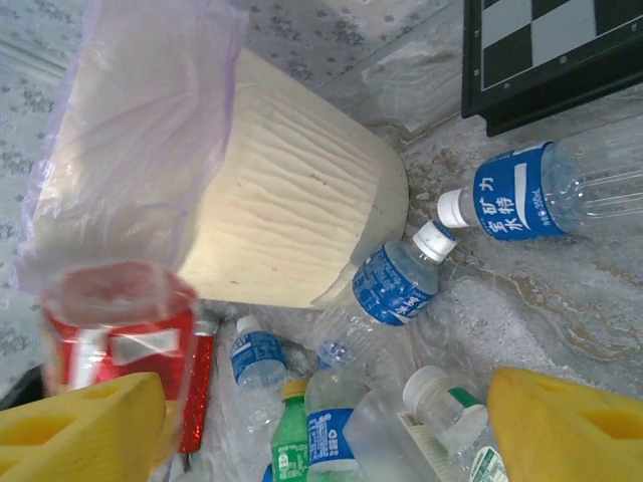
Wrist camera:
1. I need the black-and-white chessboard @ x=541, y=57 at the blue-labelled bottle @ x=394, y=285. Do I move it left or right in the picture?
Left
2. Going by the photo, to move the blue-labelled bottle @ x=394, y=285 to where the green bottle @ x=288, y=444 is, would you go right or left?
Left
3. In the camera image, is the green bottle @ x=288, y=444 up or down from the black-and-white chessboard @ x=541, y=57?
Down
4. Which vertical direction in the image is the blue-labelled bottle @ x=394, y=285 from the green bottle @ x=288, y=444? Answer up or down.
Up
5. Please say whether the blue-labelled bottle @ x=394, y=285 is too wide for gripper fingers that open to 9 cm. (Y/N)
N
